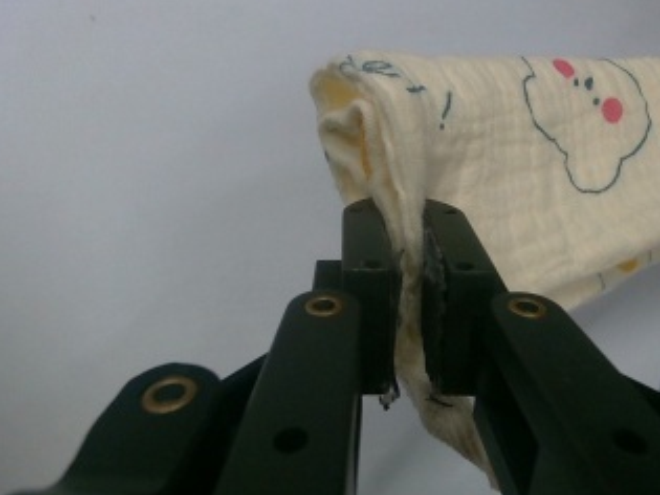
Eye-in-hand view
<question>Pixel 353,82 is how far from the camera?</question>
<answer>12 centimetres.</answer>
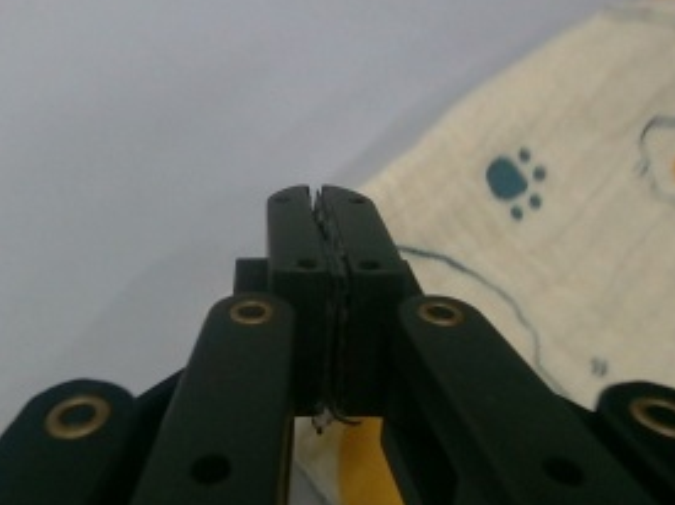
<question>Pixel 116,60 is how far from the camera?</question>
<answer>15 centimetres.</answer>
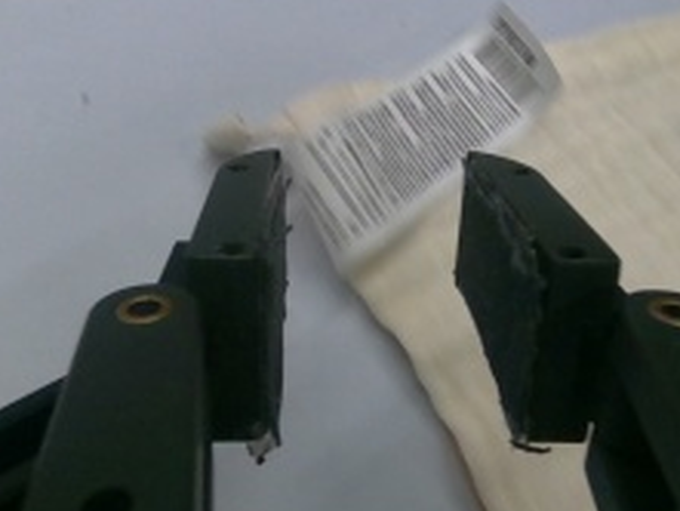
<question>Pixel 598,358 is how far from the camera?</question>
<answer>8 centimetres.</answer>
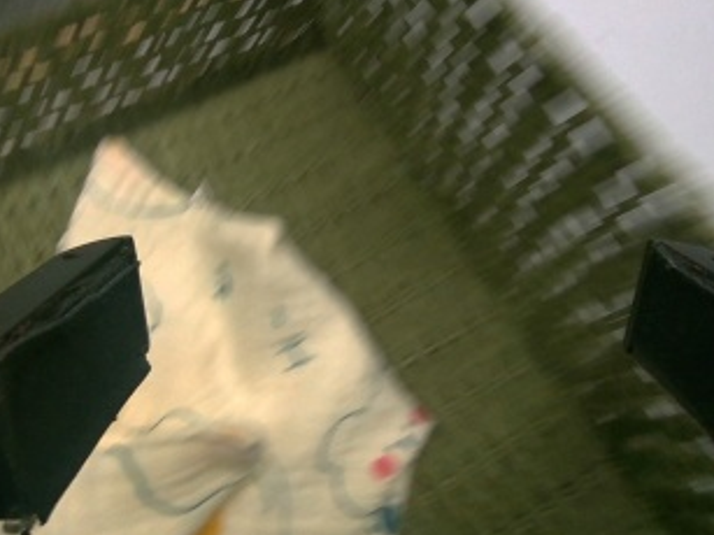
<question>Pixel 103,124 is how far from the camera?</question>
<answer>26 centimetres.</answer>
